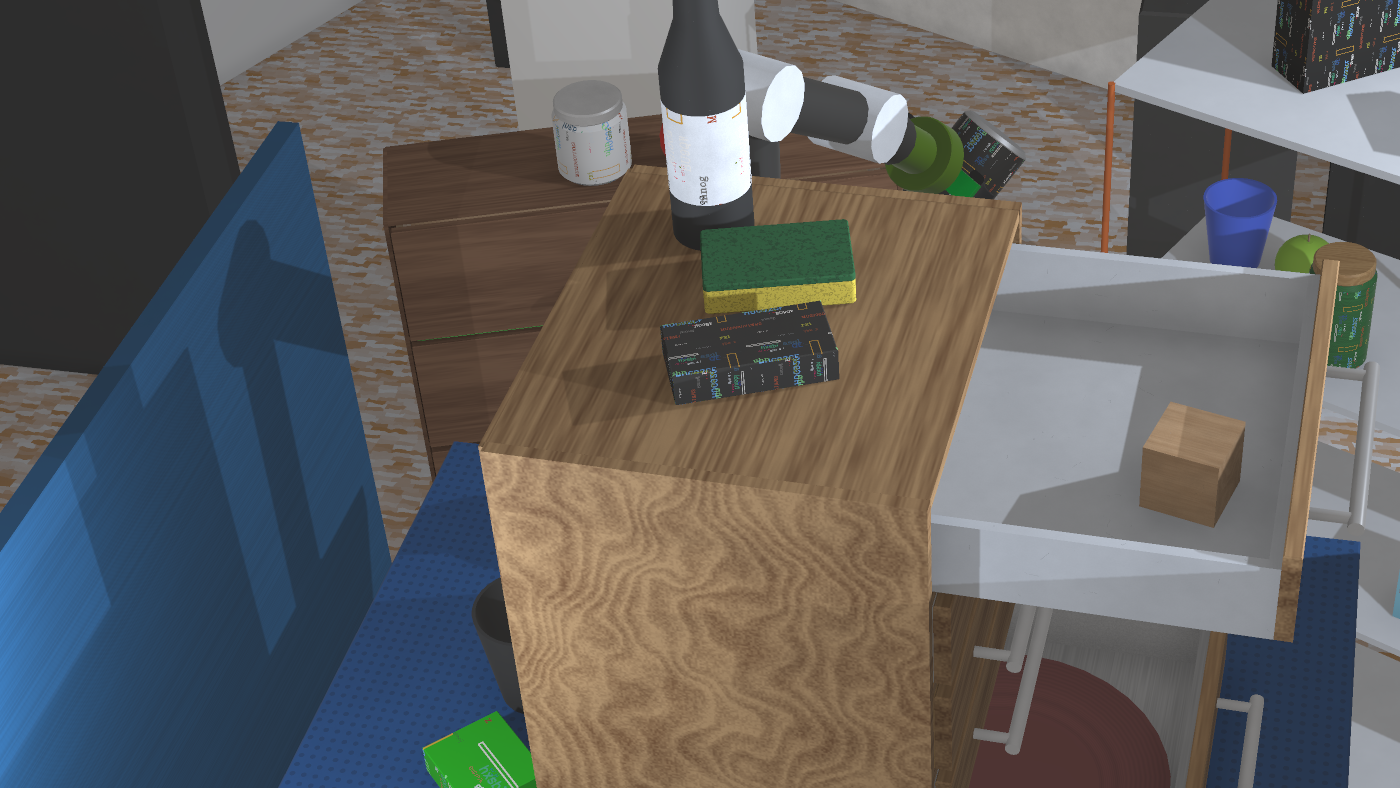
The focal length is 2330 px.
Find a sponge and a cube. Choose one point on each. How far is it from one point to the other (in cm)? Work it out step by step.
Sponge: pixel (777, 266), depth ≈ 162.8 cm
Cube: pixel (1191, 464), depth ≈ 152.4 cm
Gap across the image ≈ 29.9 cm
Depth gap = 162.8 − 152.4 = 10.4 cm
Straight-line distance = √(gap across the image² + depth gap²) = √(29.9² + 10.4²) = 31.7 cm
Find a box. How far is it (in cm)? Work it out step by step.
Pixel: (749, 352)
Opposite edges: (666, 365), (833, 339)
Size in the image = √((833 − 666)² + (365 − 339)²) = 169 px
Physical size ≈ 11.3 cm
Depth = focal length × physical size ÷ size in the image = 2330 × 11.3 ÷ 169 = 155.8 cm
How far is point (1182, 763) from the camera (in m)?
1.76
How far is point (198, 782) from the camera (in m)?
1.99
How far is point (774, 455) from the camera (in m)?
1.51
